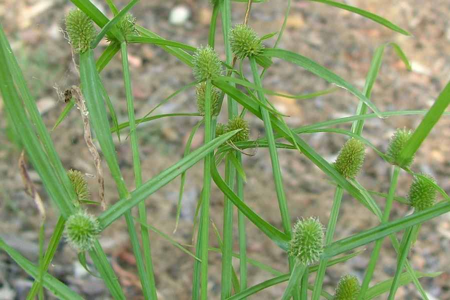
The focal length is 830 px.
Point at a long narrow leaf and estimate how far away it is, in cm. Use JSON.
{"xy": [250, 212], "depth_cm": 15.9}
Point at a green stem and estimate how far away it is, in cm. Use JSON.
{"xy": [242, 231], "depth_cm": 17.4}
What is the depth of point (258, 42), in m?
0.168
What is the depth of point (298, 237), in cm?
15.9
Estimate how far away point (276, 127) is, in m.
0.167
